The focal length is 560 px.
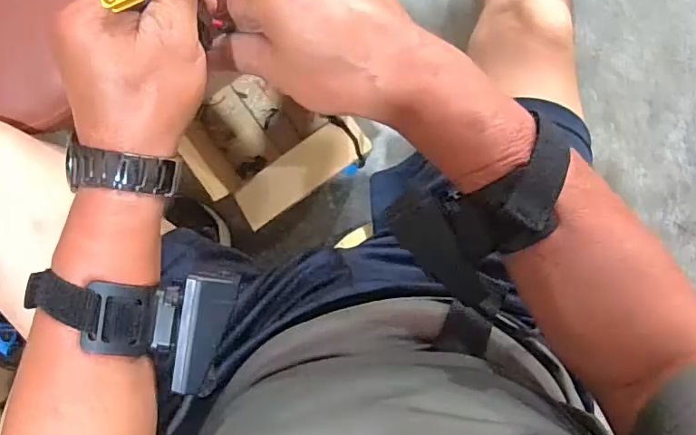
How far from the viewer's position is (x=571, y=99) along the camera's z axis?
51.6 cm

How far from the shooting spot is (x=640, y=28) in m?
0.797

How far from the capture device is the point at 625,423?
10.43 inches

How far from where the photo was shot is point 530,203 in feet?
0.830

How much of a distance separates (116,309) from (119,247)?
3.1cm

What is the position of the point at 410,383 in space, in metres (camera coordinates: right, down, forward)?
(0.034, 0.085, 0.280)

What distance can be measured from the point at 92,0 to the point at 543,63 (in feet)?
1.370

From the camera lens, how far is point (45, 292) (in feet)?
0.838

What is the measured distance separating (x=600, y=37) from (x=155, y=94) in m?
0.798

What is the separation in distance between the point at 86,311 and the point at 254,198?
19.52 inches

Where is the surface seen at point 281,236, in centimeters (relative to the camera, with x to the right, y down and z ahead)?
(-10.5, 3.0, 87.2)

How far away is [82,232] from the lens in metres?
0.252

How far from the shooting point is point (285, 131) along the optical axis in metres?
0.849

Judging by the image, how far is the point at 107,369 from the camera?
0.254 metres

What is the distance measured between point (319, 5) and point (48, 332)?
21.2cm

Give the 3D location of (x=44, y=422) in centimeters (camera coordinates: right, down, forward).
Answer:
(-15.2, 10.1, 23.6)

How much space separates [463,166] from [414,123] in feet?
0.101

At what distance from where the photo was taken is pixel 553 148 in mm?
261
